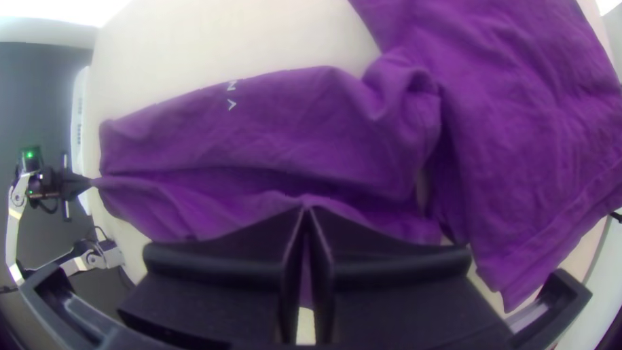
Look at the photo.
Q1. Estimate how far from the lens the point at 473,239 is. Reply in plain English.
A1. The camera sees the point at 473,239 at a depth of 13.0 cm.

Q2. Estimate the real-world distance between the point at 480,153 and the point at 473,239. Reply in plain English.
A2. Between the point at 480,153 and the point at 473,239, the distance is 6.3 cm.

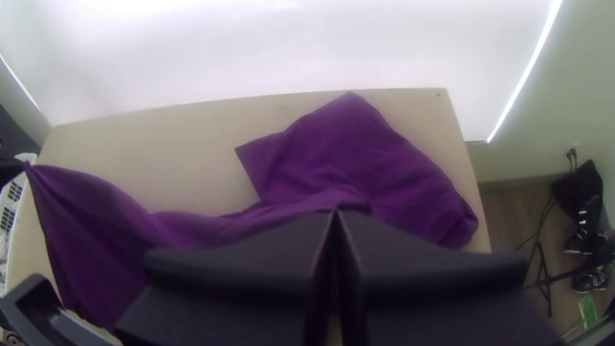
Q3. Estimate how far from the lens the point at 443,96 is. Reply in plain English.
A3. The camera sees the point at 443,96 at a depth of 45.2 cm.

Q4. Estimate the real-world distance between the point at 334,149 and the point at 443,96. Reply in plain English.
A4. Between the point at 334,149 and the point at 443,96, the distance is 25.0 cm.

